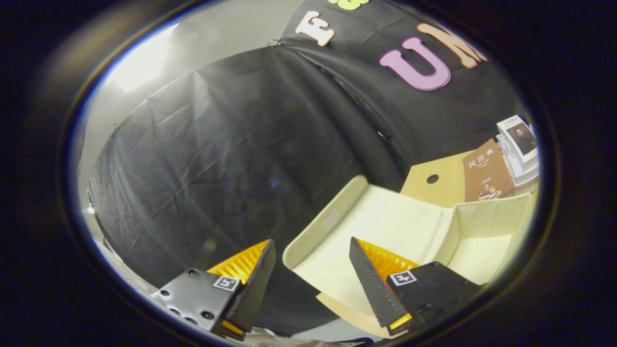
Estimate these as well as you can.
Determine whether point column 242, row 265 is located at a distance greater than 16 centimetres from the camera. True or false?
False
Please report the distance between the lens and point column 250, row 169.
58.5 centimetres
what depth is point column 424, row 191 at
51.7 centimetres
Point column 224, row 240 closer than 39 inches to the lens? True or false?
True
